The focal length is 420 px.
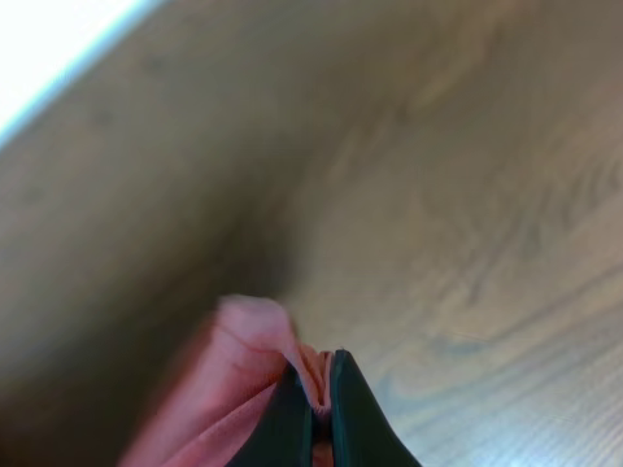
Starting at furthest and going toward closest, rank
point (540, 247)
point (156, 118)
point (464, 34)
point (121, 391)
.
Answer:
point (156, 118) > point (121, 391) > point (464, 34) > point (540, 247)

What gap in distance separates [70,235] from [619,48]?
0.622m

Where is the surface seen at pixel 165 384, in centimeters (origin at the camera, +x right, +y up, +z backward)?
(-15.6, -16.2, -45.2)

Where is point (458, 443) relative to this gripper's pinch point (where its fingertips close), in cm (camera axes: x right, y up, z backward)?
(13.0, -15.2, -27.6)

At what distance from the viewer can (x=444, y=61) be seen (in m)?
0.427

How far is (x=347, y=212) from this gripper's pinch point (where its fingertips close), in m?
0.341

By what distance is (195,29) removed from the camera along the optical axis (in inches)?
20.26

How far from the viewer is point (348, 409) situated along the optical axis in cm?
7.0

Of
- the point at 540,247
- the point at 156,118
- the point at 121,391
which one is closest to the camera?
the point at 540,247

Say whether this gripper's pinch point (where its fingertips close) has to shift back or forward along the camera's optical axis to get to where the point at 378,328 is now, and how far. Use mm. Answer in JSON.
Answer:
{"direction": "forward", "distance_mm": 309}

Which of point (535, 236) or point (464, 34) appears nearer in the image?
point (535, 236)

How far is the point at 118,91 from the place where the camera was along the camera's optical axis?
0.529m

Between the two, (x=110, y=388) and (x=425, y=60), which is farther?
(x=110, y=388)

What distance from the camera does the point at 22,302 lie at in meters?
0.518

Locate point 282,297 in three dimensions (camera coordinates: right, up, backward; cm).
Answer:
(-3.0, -6.6, -43.4)

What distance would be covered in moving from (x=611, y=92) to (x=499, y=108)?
0.325 ft

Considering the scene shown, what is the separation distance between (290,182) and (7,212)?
38.3cm

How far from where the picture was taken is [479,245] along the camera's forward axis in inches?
15.41

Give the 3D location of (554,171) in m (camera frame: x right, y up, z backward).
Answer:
(0.226, 0.057, -0.384)

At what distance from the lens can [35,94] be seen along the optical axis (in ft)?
1.760

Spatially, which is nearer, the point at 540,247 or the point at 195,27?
the point at 540,247

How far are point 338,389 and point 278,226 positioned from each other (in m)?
0.375

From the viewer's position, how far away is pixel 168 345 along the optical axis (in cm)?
45.9

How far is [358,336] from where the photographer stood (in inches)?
16.04

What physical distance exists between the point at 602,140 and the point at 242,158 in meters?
0.357

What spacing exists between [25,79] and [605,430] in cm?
71.1

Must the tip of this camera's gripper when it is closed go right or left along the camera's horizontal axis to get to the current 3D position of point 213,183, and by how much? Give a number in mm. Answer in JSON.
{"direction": "left", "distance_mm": 111}
